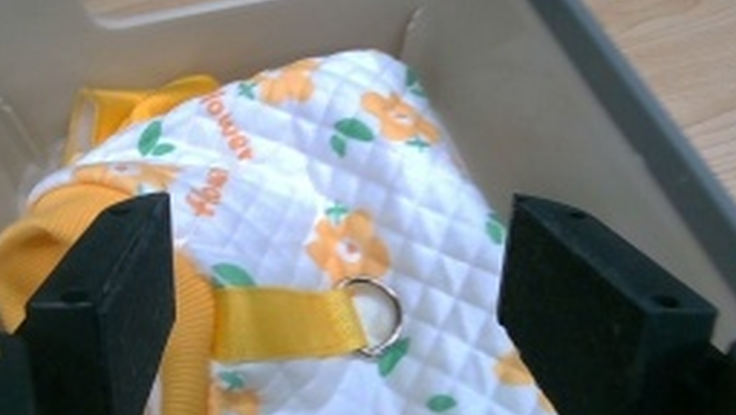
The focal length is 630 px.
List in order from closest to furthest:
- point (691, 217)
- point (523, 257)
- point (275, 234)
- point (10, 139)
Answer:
point (523, 257) → point (691, 217) → point (275, 234) → point (10, 139)

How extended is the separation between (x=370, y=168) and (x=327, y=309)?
0.167 ft

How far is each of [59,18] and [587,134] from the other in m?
0.169

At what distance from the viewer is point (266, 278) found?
17.6 cm

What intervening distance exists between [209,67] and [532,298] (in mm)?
175

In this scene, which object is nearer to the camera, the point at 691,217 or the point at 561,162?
the point at 691,217

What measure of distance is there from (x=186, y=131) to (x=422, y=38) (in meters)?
0.103

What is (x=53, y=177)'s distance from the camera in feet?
0.580

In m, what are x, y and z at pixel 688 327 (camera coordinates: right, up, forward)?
(0.035, -0.013, 0.076)

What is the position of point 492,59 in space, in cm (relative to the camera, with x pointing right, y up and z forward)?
(4.1, 5.1, 22.2)

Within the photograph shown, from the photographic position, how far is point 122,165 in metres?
0.180

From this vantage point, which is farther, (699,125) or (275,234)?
(699,125)

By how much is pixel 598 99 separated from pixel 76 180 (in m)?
0.149

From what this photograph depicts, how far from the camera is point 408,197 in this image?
0.201 m

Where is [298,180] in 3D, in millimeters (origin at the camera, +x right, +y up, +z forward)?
(-24, 9, 211)

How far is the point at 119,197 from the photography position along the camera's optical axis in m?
0.170

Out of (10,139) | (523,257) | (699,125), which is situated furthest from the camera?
(699,125)

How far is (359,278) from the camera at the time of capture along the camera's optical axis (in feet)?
0.631

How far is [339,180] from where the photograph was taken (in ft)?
0.684

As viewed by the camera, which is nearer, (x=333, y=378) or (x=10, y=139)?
(x=333, y=378)

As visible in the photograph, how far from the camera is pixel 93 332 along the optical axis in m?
0.067

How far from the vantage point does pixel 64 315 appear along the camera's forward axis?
0.066m

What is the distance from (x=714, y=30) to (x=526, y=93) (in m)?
0.164
